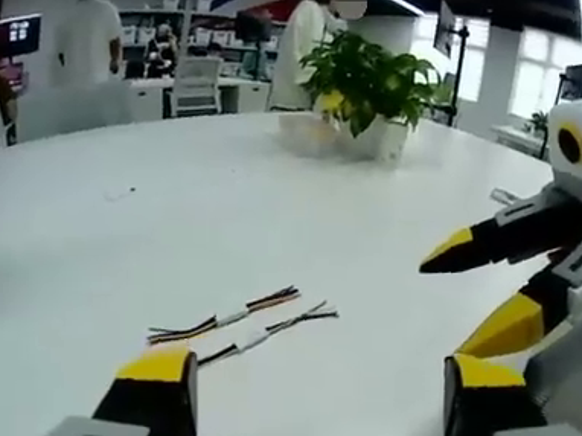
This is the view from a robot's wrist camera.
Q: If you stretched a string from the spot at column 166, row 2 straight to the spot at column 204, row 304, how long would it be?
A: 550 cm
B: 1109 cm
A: A
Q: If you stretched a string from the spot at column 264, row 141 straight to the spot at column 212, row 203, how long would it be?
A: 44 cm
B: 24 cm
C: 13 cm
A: A
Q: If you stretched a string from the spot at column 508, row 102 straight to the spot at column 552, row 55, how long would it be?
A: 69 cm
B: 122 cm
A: B
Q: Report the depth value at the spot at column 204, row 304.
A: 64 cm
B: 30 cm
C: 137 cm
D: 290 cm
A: B
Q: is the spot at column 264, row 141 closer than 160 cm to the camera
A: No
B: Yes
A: B
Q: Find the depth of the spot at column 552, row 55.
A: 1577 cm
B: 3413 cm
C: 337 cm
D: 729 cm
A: C
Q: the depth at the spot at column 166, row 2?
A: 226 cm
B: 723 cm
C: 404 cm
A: C
